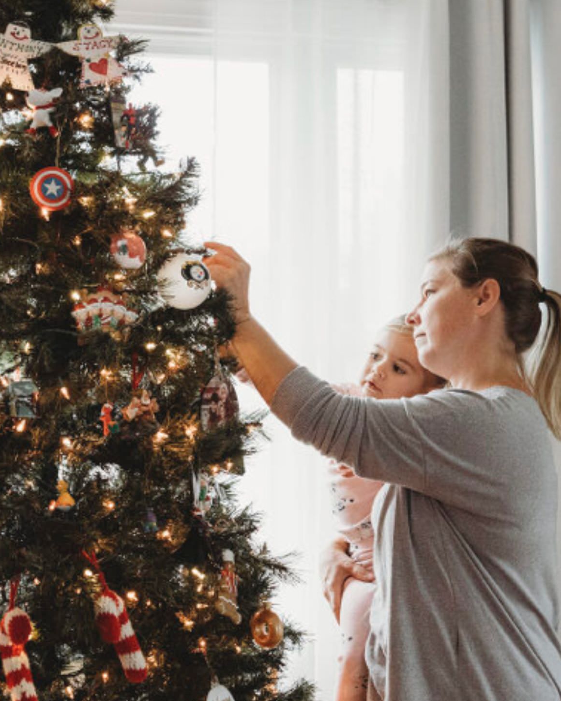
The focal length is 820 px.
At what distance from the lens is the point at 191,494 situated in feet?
4.40

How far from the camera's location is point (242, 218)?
2359 millimetres

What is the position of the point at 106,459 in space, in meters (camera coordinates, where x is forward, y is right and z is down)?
(1.31, -0.28, 0.17)

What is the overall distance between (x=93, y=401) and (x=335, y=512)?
846 millimetres

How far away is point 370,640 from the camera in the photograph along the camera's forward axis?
56.1 inches

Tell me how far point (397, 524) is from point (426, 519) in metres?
0.05

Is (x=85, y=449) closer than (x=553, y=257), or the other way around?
(x=85, y=449)

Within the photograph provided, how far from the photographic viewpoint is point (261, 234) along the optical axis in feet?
7.77

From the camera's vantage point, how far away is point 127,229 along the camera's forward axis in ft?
4.12

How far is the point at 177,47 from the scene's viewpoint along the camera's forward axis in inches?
96.8

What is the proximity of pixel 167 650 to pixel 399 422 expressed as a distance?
0.54 metres

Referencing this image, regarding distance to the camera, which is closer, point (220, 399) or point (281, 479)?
point (220, 399)

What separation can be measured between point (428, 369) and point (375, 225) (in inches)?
40.0

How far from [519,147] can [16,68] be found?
1.69 metres

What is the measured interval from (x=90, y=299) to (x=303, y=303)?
1204 millimetres

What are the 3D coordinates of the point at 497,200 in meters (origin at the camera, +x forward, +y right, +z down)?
(2.47, 0.65, -0.45)

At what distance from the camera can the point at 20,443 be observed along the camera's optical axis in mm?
1220

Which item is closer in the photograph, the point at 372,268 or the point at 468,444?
the point at 468,444

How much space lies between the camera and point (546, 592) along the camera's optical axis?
4.49ft

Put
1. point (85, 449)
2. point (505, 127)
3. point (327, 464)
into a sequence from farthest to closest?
point (505, 127) → point (327, 464) → point (85, 449)

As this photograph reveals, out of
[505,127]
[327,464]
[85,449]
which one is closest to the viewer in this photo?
[85,449]

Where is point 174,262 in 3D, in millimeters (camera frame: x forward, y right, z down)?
(1261, -163, -136)

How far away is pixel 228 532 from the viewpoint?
4.58 feet
